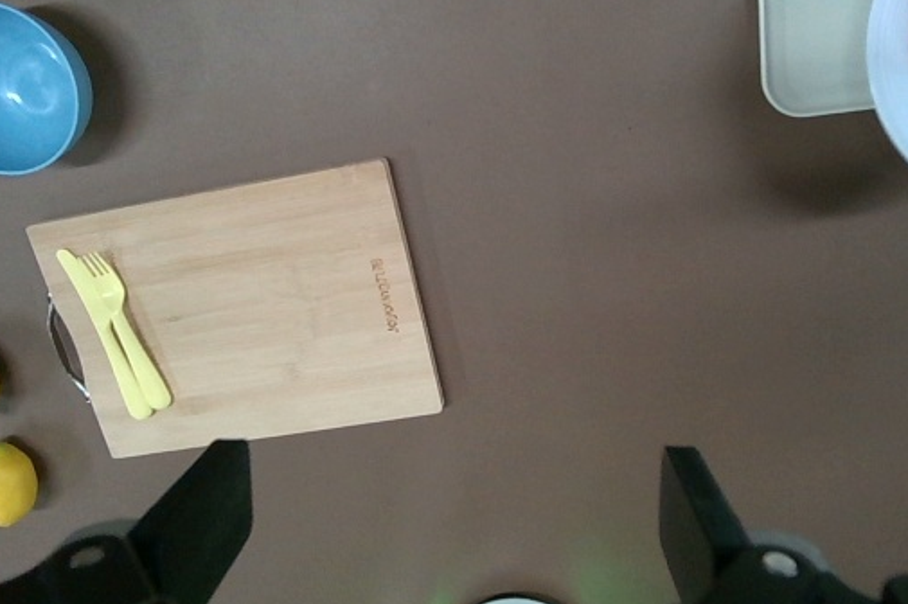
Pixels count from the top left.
I'm wondering whether the wooden cutting board at pixel (275, 313) is less wide than 30 inches.
=> yes
